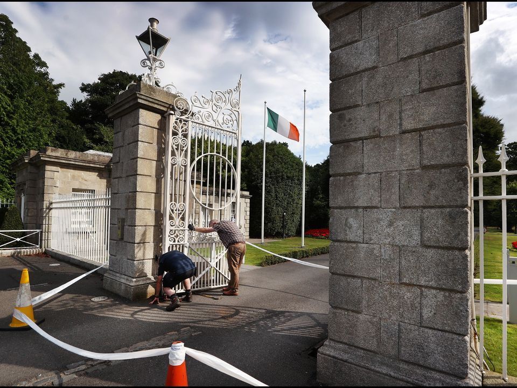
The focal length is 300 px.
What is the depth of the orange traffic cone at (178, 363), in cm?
241.0
